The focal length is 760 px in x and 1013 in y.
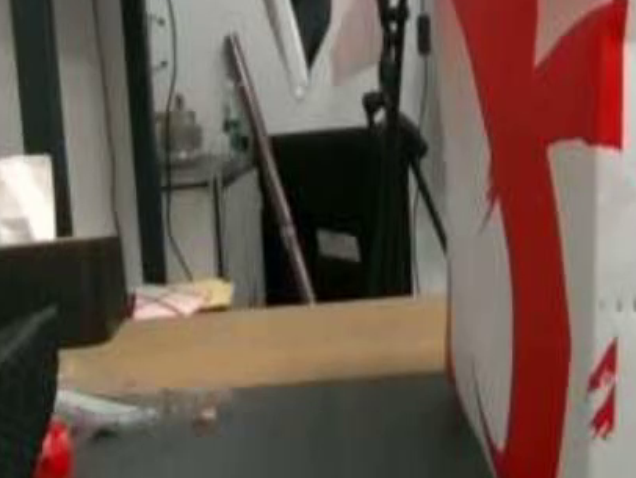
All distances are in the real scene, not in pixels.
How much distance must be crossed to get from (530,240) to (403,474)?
16.9 centimetres

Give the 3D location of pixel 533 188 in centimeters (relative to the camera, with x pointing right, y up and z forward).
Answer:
(7.2, 1.2, 25.9)

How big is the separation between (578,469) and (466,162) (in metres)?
0.136

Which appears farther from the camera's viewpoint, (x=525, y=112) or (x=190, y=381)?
(x=190, y=381)

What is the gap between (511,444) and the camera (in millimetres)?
294

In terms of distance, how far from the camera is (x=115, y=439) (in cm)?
48.6

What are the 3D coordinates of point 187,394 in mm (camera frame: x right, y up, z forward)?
(-97, -86, 553)

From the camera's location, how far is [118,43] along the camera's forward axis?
1273 mm

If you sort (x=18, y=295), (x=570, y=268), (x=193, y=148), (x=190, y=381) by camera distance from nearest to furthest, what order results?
(x=570, y=268) < (x=190, y=381) < (x=18, y=295) < (x=193, y=148)

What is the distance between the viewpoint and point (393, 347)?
24.70 inches

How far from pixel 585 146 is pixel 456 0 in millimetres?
131

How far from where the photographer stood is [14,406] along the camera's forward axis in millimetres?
105

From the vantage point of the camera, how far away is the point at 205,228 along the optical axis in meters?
1.876

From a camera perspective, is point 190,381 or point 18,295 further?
point 18,295

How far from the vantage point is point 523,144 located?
0.264 meters

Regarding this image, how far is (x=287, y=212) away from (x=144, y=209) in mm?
1184

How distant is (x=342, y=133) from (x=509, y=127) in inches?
92.66

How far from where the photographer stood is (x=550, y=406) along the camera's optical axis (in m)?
0.249

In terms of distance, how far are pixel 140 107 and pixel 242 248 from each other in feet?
3.244

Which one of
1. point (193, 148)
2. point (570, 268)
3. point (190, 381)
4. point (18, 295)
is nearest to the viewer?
point (570, 268)

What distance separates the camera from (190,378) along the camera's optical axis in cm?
60.7

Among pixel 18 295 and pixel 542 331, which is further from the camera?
pixel 18 295

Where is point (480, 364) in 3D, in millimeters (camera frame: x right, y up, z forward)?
(71, -42, 337)
